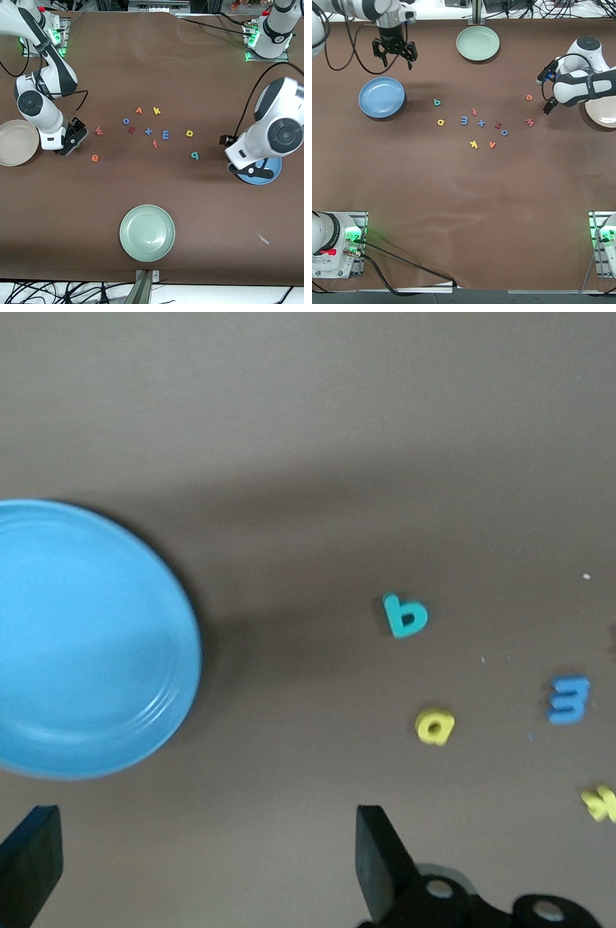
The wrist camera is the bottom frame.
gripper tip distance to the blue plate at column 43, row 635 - 8.5 in
